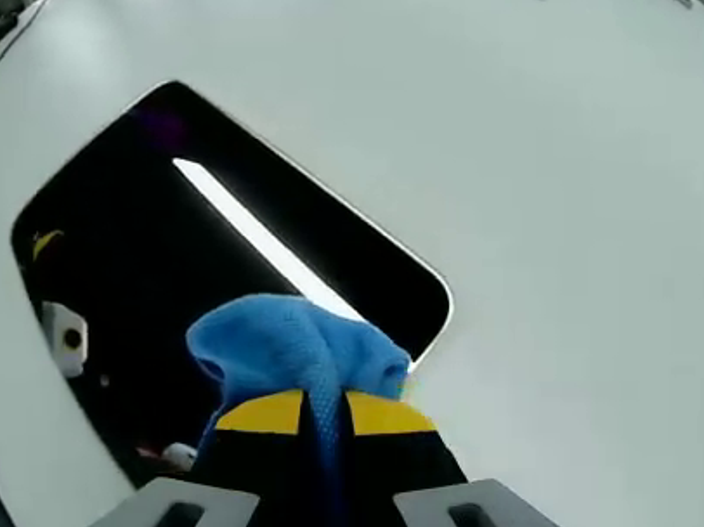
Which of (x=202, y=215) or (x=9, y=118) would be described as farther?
(x=9, y=118)

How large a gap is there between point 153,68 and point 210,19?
0.225 ft

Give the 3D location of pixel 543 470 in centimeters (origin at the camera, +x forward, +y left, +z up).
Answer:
(12.5, -8.5, -9.1)

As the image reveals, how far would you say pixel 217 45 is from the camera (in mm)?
223

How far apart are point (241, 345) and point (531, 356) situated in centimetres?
11.9

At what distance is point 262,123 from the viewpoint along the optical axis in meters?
0.191

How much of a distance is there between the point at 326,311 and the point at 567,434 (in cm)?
12.2

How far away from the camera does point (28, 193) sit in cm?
18.0

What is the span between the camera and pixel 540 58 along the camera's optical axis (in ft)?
0.703

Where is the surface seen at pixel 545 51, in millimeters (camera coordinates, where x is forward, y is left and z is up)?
(218, -155, 156)

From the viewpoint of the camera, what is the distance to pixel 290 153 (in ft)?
0.598

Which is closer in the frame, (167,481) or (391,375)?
(167,481)

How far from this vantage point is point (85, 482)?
0.391ft

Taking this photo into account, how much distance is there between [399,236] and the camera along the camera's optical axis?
164 millimetres

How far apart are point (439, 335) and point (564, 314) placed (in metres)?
0.065

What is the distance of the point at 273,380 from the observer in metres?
0.115

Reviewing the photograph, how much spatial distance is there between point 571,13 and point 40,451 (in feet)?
1.725

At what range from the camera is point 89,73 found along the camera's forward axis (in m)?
0.226

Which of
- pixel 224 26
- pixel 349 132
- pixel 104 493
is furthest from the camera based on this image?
pixel 224 26

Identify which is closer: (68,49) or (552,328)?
(552,328)

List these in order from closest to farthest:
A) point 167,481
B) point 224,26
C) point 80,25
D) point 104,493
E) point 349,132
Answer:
1. point 167,481
2. point 104,493
3. point 349,132
4. point 224,26
5. point 80,25

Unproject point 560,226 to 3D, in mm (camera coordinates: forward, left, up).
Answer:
(165, -107, 16)

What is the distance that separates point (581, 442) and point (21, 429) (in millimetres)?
283
